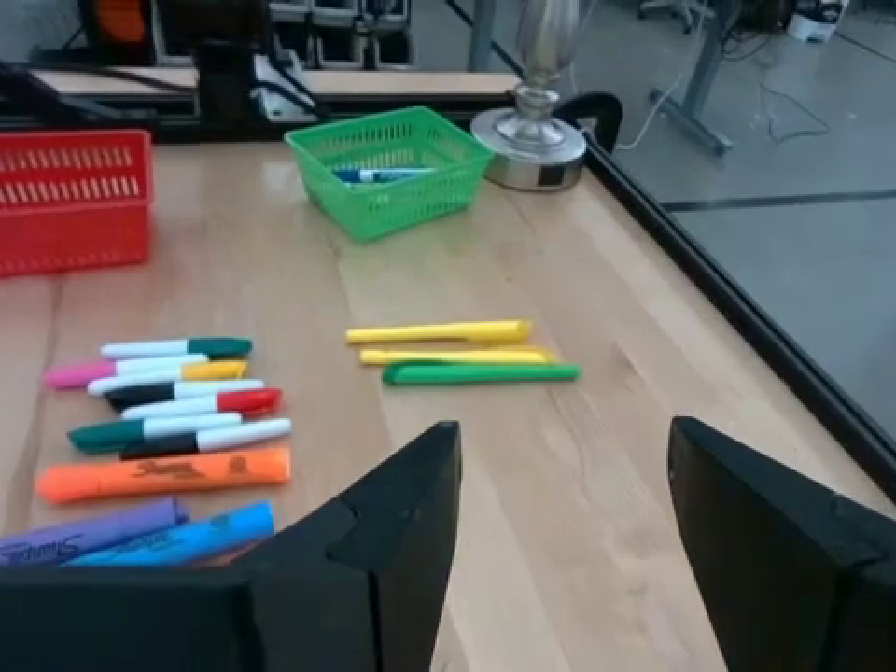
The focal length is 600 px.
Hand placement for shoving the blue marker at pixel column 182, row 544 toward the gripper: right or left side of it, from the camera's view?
left

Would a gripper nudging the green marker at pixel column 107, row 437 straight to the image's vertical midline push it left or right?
right

